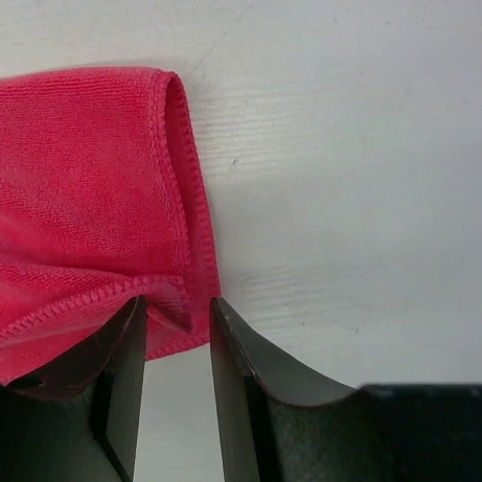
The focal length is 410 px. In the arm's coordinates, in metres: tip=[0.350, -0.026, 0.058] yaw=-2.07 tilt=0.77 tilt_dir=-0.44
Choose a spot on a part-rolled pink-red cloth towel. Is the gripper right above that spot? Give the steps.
Part-rolled pink-red cloth towel: at (10, 208)
Going straight down, the gripper lands at: (181, 292)
Error right in the image ≈ -0.076 m
Error up in the image ≈ 0.036 m
Image right, in the arm's axes = (cos(yaw), sin(yaw)) = (cos(-2.07), sin(-2.07)) = (-0.479, -0.878)
Image up, in the arm's axes = (-sin(yaw), cos(yaw)) = (0.878, -0.479)
Move = error right × image right + error up × image up = -0.076 × (-0.479, -0.878) + 0.036 × (0.878, -0.479) = (0.068, 0.049) m
New position = tip + move = (0.350, -0.026) + (0.068, 0.049) = (0.418, 0.023) m
Distance to move = √(0.068² + 0.049²) = 0.084 m
Lined up (within 0.02 m)? 0.084 ≥ 0.02, so no
